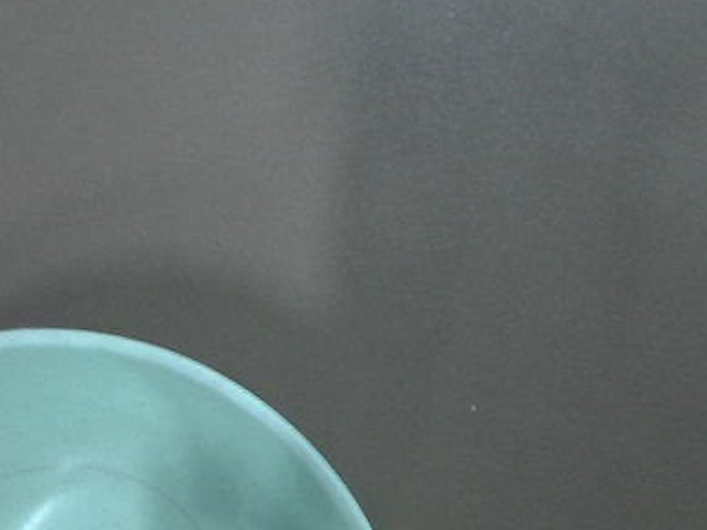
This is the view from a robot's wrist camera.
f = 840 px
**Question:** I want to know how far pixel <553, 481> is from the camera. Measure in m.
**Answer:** 0.193 metres.

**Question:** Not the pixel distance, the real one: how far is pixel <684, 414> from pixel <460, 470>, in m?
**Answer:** 0.054 metres.

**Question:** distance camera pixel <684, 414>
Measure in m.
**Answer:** 0.194 metres.

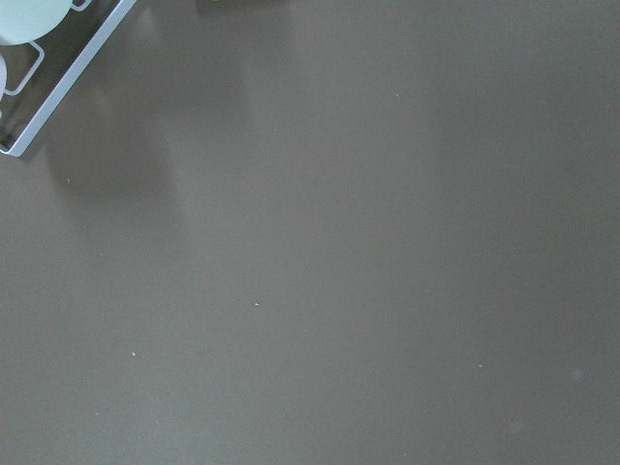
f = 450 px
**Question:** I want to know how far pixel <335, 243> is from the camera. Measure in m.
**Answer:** 0.369 metres.

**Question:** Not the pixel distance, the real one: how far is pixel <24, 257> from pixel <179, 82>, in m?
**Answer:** 0.195 metres.

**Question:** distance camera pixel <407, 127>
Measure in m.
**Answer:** 0.367 metres.

